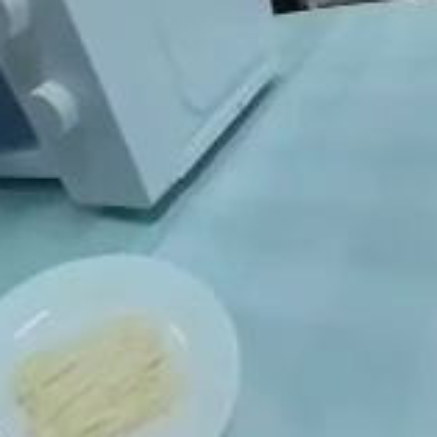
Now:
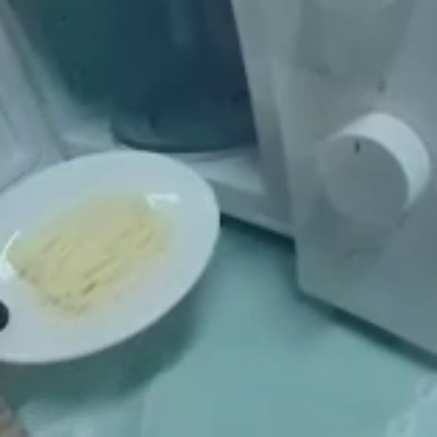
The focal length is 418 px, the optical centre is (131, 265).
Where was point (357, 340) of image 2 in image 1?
[111, 227]
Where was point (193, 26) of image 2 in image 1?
hidden
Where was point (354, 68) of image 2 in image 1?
[27, 67]
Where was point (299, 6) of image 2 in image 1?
out of view
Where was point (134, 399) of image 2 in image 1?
out of view
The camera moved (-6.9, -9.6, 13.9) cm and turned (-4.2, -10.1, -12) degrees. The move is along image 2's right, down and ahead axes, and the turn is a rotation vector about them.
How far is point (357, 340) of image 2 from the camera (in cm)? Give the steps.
Match in image 1: (111, 227)
Lens distortion: too large to triangulate
Depth ≈ 21.2 cm
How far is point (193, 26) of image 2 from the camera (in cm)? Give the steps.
Match in image 1: hidden, so can't triangulate
Depth ≈ 50.0 cm
